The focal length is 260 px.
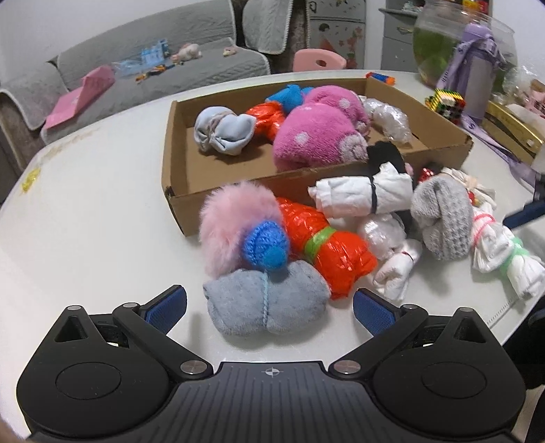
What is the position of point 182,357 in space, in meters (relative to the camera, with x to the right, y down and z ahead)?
(-0.025, 0.037, 0.062)

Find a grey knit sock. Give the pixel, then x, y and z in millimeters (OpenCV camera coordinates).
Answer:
[442, 217], at (105, -4, 135)

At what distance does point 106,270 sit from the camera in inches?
7.48

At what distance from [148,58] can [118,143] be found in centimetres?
120.6

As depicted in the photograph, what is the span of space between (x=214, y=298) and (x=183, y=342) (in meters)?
0.044

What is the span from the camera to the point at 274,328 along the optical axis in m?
0.134

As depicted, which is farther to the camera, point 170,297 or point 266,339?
point 266,339

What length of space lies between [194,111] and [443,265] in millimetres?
359

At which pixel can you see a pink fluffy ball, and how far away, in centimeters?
(234, 219), 15.6 centimeters

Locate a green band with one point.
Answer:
(324,237)

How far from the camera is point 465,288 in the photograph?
158 millimetres

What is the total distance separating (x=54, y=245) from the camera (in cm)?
21.4

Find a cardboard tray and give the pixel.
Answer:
(175, 175)

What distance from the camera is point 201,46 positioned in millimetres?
1261

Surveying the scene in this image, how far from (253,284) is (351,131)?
14.8cm

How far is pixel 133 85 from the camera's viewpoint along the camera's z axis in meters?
0.971

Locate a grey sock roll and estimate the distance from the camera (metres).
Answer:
(265,304), 0.134 metres

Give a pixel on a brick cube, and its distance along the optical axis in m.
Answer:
(446, 102), 0.331 m

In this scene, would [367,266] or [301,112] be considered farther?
[301,112]

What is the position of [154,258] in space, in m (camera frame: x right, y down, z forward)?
(-0.097, 0.030, 0.198)

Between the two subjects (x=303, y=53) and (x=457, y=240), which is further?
(x=303, y=53)

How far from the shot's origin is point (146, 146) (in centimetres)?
33.9

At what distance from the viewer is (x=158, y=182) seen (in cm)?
27.1
